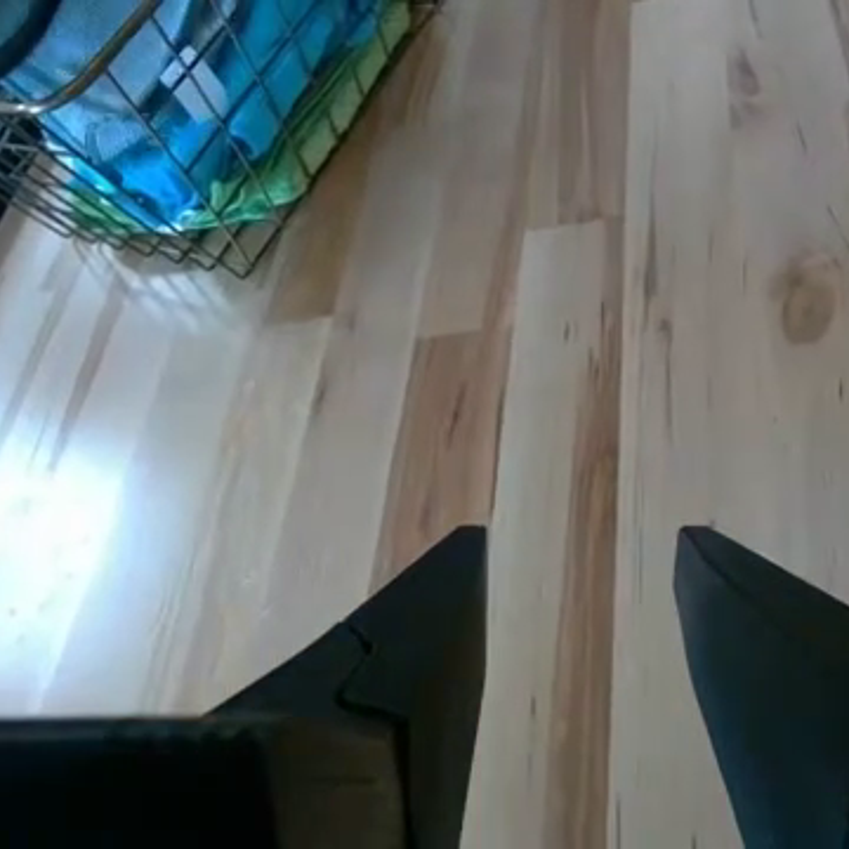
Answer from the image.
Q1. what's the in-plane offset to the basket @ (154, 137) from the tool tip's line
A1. 16.3 centimetres to the left, then 6.2 centimetres up

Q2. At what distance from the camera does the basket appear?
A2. Approx. 31.1 centimetres

